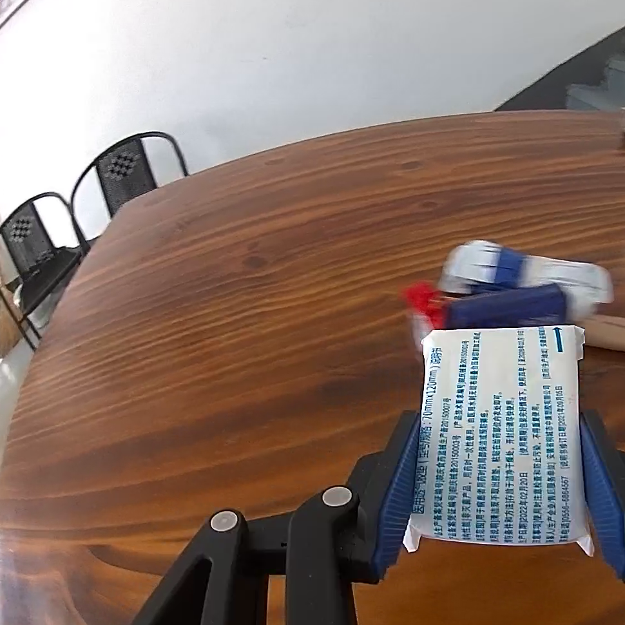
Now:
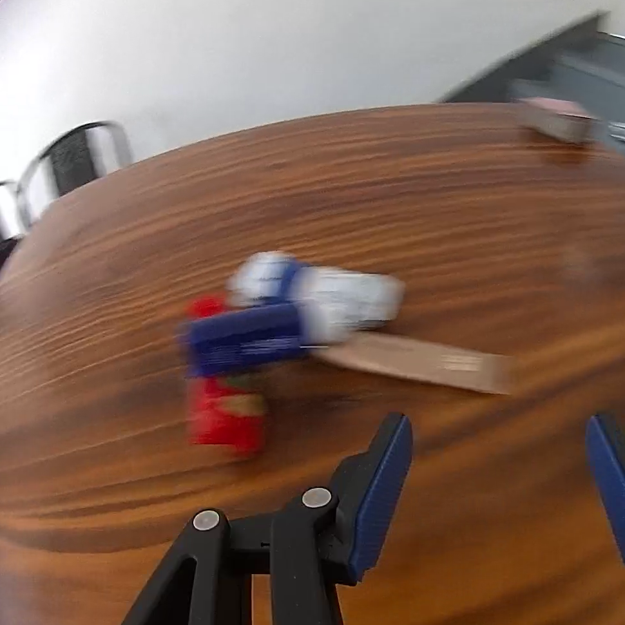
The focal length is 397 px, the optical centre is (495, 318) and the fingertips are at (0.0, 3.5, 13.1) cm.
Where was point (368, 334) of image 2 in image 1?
[601, 315]
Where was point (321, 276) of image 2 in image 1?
[545, 263]
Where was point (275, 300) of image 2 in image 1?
[503, 285]
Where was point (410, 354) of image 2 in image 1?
out of view
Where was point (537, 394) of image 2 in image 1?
out of view
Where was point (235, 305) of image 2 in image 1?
[451, 291]
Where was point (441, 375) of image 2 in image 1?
out of view
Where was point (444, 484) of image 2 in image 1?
out of view
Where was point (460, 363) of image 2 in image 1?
out of view
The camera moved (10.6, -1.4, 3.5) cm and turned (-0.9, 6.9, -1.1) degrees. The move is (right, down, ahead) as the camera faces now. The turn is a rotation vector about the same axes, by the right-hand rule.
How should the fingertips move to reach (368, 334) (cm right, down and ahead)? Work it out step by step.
Same point in image 1: (601, 315)
Lens distortion: small
Without the rotation = (601, 315) rotated by (0.9, -6.9, 1.1) degrees = (551, 310)
Shift in x = 551 - 368 = 183 px
Pixels from centre = 551 - 495 = 56 px
Depth = (focal length × move right - pixels from centre × move ahead) / shift = (397 × 10.6 - 56 × 3.5) / 183 = (4208.2 - 196) / 183 = 4012.2 / 183 = 21.9 cm
Right of the camera ≈ -7.2 cm
Down from the camera ≈ 0.9 cm
From the fingertips = (right, down, depth) - fingertips = (-7.2, 0.9, 21.9) - (0.0, 3.5, 13.1) = (-7.2, -2.6, 8.8) cm
Would the fingertips close on that exact spot? no
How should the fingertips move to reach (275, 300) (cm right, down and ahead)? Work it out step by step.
Same point in image 1: (503, 285)
Lens distortion: too large to triangulate
Depth by eye ≈ 21.0 cm
Right of the camera ≈ -13.1 cm
Down from the camera ≈ -1.1 cm
From the fingertips = (right, down, depth) - fingertips = (-13.1, -1.1, 21.0) - (0.0, 3.5, 13.1) = (-13.1, -4.6, 7.9) cm
Would the fingertips close on that exact spot? no
